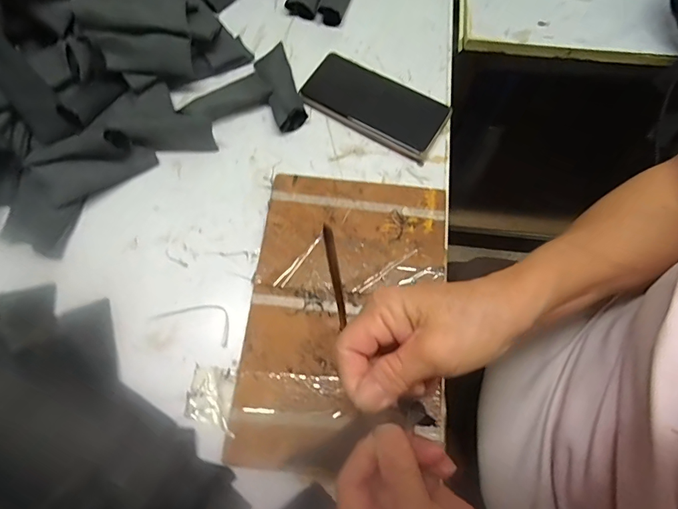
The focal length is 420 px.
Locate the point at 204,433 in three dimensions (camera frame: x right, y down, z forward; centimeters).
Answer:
(-11.4, 15.2, 36.1)

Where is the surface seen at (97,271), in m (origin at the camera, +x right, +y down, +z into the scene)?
(-0.235, 0.016, 0.415)

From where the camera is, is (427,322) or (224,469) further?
(224,469)

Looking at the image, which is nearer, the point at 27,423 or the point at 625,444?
the point at 625,444

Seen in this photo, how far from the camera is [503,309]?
0.231 meters

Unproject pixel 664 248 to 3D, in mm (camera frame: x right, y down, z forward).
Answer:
(211, -4, 274)

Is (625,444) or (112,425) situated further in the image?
(112,425)

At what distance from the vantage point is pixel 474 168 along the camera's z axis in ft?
3.162

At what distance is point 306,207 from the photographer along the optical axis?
42.7 centimetres

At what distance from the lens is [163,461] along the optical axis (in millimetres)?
346

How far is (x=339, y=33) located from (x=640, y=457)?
0.506 meters

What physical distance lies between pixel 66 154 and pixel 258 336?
0.261m

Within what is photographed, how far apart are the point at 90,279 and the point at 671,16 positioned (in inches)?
27.26

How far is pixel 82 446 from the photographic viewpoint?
0.337 metres

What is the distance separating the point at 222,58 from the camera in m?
0.491

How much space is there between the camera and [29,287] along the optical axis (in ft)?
1.343

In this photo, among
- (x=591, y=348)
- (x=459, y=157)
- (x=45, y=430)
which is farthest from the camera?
(x=459, y=157)

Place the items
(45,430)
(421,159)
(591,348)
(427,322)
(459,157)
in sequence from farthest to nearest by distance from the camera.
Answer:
(459,157)
(421,159)
(45,430)
(591,348)
(427,322)

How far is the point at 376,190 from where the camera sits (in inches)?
17.03

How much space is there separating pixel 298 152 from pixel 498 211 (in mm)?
746

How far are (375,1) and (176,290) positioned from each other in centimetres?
42.8

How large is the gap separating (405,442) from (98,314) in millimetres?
314

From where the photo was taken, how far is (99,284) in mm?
410
